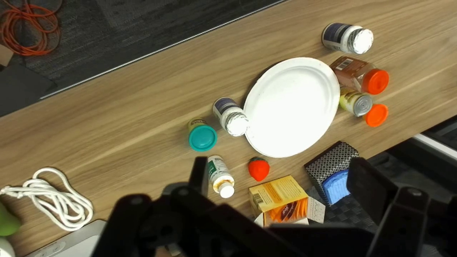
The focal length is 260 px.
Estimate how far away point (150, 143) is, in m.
0.489
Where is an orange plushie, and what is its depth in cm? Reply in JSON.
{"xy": [259, 169], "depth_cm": 54.9}
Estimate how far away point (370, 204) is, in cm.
13.5
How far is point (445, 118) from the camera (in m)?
0.718
